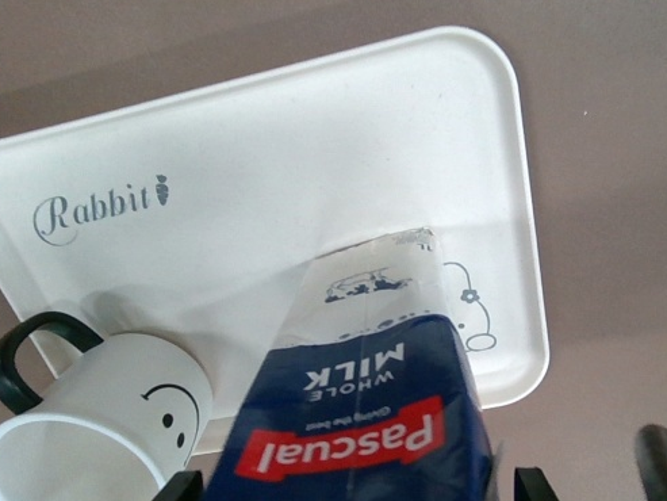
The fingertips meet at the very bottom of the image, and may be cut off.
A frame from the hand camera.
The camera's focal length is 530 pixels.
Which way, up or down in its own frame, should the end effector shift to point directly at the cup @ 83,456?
Down.

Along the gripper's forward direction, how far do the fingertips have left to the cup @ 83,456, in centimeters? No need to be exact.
~13 centimeters.

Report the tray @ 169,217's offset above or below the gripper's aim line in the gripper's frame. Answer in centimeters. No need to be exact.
8 centimeters up.

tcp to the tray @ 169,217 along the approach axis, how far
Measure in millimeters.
~132 millimeters.

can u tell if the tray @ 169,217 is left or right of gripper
Left.

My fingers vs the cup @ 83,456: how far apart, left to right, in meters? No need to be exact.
0.17 meters to the left.

